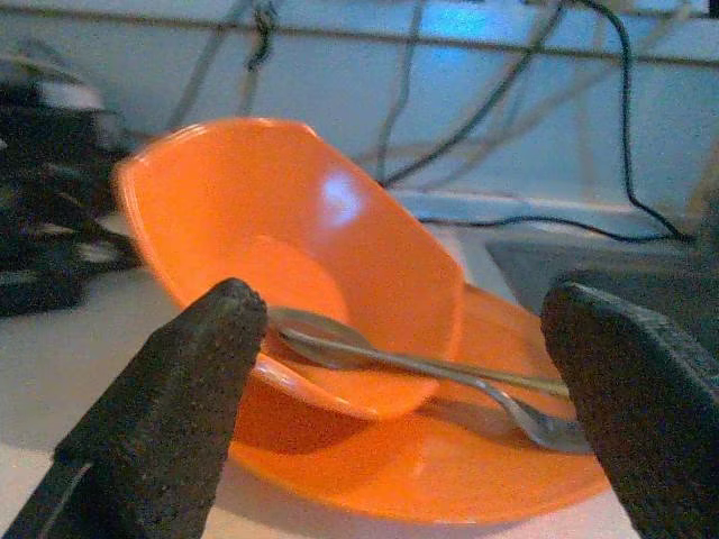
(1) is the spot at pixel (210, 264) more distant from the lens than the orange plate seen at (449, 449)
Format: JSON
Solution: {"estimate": true}
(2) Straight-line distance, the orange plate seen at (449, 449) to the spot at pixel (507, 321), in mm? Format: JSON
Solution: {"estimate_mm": 136}
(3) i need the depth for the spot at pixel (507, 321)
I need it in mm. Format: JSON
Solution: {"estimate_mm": 315}
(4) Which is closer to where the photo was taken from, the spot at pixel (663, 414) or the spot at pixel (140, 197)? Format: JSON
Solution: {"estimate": "spot at pixel (663, 414)"}
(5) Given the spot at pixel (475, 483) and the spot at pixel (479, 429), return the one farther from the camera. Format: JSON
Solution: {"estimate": "spot at pixel (479, 429)"}
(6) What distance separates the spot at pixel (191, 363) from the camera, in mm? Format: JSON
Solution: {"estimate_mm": 69}
